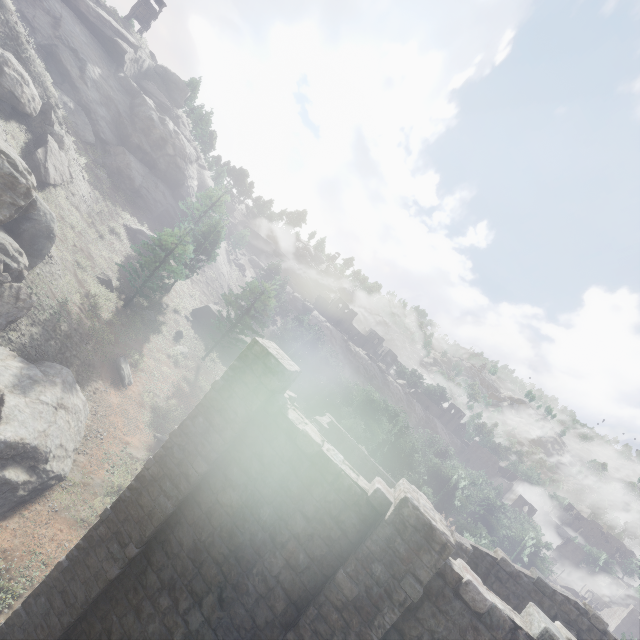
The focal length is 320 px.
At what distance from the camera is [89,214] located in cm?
3244

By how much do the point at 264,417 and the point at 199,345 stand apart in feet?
102

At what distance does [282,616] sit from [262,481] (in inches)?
110

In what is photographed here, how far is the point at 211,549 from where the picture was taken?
7754 mm

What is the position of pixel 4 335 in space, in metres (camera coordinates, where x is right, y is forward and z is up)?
(-16.05, 16.28, -0.79)

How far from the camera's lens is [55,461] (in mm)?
14461

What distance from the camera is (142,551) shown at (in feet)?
26.7

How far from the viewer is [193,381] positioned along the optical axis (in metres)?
30.7

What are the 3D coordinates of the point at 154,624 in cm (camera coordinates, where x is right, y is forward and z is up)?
(-399, 771, -733)

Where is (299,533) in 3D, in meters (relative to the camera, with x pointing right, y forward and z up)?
(-0.47, 7.38, -4.92)

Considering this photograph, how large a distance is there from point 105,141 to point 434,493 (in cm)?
7516

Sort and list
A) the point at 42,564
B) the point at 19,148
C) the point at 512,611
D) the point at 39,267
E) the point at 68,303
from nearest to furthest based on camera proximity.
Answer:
the point at 512,611, the point at 42,564, the point at 39,267, the point at 68,303, the point at 19,148

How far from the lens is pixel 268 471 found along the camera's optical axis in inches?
308

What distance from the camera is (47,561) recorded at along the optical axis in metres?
12.4

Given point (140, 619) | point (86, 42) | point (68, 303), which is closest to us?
point (140, 619)

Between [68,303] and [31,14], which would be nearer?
[68,303]

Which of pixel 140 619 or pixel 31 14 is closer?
pixel 140 619

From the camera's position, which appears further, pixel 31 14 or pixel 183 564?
pixel 31 14

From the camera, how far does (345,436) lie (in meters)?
35.6

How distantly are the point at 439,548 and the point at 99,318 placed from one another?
88.6ft

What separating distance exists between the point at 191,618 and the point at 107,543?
2728mm

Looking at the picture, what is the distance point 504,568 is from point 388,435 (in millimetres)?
30661

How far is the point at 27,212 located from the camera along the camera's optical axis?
56.2 feet
